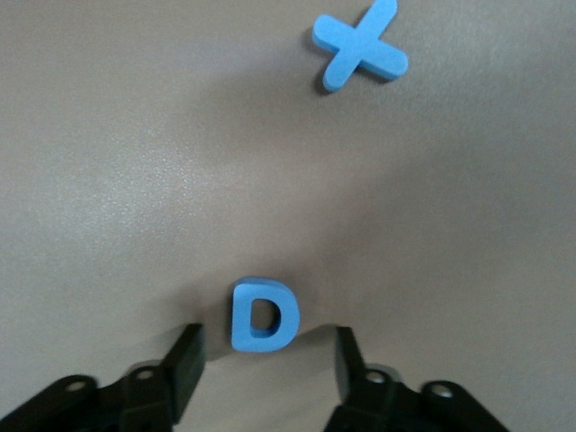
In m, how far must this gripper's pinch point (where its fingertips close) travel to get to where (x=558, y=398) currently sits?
0.145

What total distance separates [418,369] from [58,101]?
0.632 feet

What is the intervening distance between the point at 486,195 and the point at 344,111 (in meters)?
0.072

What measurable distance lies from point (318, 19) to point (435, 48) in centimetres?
4.8

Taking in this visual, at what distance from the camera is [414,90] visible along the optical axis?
140mm

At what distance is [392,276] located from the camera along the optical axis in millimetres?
155

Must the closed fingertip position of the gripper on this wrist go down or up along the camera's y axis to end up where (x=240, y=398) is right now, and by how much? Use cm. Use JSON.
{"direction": "down", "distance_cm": 2.2}

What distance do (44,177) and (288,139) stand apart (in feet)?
0.326

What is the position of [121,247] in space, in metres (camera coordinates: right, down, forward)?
(-0.071, 0.012, 0.146)

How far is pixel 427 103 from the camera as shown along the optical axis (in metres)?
0.141

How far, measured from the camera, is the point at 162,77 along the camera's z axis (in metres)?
0.134

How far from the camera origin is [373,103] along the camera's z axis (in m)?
0.140

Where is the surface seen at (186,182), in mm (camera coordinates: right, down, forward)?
(-42, -15, 142)

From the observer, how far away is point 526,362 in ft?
0.547

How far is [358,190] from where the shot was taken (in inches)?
5.76

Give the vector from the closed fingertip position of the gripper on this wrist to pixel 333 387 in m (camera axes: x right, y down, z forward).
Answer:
(0.030, 0.017, 0.000)

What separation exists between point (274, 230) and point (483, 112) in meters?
0.099

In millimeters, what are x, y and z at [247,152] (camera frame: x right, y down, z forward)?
(-18, -27, 141)

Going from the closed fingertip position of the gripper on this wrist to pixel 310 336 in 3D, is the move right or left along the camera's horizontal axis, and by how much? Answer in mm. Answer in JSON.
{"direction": "right", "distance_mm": 19}

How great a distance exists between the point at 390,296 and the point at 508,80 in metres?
0.102

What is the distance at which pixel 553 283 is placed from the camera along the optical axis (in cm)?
15.9

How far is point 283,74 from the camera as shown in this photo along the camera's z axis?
136 mm
